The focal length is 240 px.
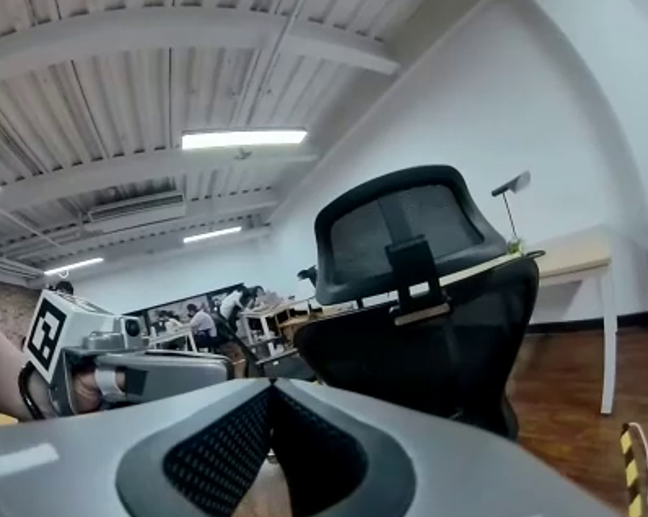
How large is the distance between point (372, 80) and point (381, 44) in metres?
0.380

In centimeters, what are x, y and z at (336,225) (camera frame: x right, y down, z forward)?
(2.3, -6.0, 44.4)

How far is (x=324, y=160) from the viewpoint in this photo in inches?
130.68

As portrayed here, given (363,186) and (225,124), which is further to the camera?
(225,124)

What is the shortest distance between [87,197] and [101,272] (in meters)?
1.816

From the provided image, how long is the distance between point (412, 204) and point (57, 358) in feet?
1.559

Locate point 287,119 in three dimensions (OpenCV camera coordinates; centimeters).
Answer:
(-39.5, -167.9, 271.9)

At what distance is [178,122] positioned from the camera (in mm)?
2006

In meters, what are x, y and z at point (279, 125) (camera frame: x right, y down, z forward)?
(-0.507, -1.638, 2.785)

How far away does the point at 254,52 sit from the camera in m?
1.616

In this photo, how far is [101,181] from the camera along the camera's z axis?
1878 mm

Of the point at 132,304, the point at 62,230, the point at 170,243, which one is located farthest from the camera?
the point at 170,243

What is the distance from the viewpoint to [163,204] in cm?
288.0

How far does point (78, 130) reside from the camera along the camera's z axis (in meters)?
1.390

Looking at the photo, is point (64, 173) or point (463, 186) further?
point (64, 173)

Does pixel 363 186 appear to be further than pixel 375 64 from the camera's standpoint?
No

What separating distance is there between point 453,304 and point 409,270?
97mm

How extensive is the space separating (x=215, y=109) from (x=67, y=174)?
1.751 metres

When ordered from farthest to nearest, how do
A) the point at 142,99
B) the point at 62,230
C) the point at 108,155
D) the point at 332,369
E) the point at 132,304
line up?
1. the point at 132,304
2. the point at 62,230
3. the point at 108,155
4. the point at 142,99
5. the point at 332,369

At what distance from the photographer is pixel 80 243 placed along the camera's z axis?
291.1 cm

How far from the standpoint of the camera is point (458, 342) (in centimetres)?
38.6

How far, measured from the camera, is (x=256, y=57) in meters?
1.658

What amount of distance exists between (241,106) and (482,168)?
2310 millimetres
